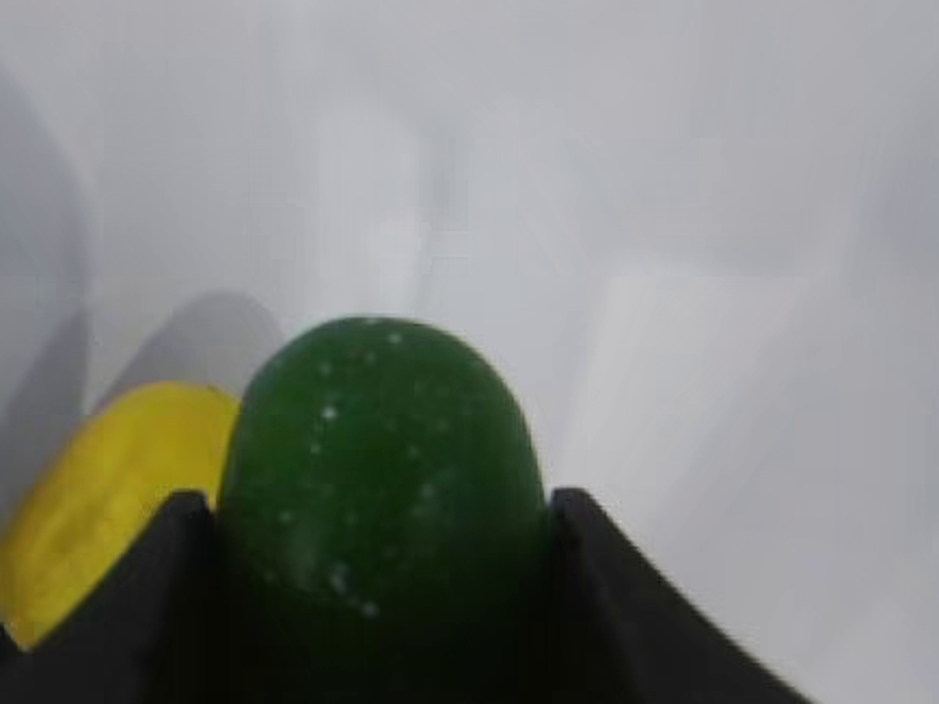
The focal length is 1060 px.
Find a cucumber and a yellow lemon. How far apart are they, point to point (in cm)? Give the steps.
Cucumber: pixel (383, 508), depth ≈ 9.7 cm
Yellow lemon: pixel (152, 445), depth ≈ 22.5 cm
Gap in the image plane ≈ 5.0 cm
Depth gap = 22.5 - 9.7 = 12.8 cm
Distance = √(gap in the image plane² + depth gap²) = √(5.0² + 12.8²) = 13.7 cm
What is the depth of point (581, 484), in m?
0.231
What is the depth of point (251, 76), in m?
0.291
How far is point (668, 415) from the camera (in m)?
0.228
